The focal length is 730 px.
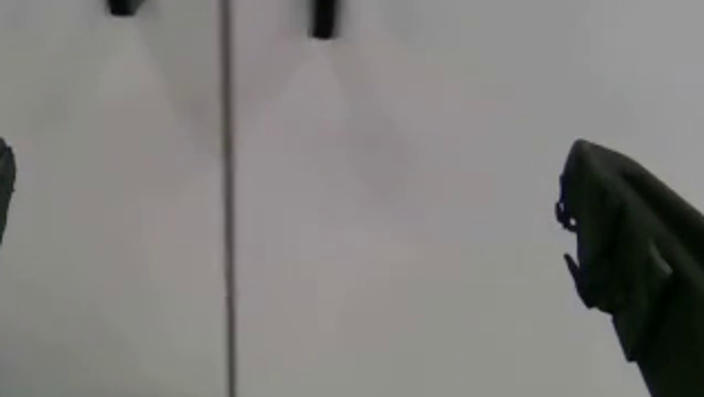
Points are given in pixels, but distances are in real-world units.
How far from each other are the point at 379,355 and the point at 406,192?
0.14m

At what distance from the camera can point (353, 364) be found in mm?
486

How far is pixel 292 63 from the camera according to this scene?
1.068 feet

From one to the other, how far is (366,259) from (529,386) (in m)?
0.16

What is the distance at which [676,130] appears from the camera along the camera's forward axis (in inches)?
13.82

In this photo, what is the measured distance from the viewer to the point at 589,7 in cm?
30.8

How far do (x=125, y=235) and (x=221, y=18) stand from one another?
0.502 ft

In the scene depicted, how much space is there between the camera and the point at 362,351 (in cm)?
47.6

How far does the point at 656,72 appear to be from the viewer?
1.082ft

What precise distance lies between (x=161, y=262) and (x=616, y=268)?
0.34 meters

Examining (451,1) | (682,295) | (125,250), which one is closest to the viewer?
(682,295)

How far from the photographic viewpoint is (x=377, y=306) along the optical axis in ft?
1.46

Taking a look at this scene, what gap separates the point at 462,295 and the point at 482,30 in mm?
176

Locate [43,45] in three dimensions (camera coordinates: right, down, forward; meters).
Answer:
(-0.140, -0.069, 0.312)

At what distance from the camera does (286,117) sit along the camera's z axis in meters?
0.35

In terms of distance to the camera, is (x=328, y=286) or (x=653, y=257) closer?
(x=653, y=257)

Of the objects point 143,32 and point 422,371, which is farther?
point 422,371

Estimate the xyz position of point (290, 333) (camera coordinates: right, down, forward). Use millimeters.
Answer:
(-40, 86, 464)

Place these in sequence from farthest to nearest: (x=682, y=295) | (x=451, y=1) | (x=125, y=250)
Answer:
(x=125, y=250), (x=451, y=1), (x=682, y=295)

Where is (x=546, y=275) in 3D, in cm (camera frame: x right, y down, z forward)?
(10.5, 4.2, 42.1)

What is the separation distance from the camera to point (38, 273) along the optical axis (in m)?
0.42

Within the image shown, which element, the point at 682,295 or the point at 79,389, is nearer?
the point at 682,295

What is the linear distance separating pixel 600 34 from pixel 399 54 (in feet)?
0.27
